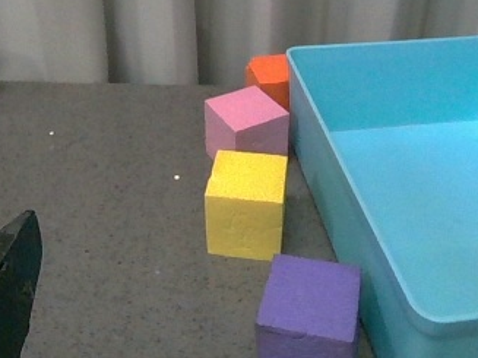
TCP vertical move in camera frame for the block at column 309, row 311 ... Down
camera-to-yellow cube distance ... 44.9 centimeters
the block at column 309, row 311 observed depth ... 34.8 centimeters
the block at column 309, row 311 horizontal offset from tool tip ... Right by 4.5 centimeters
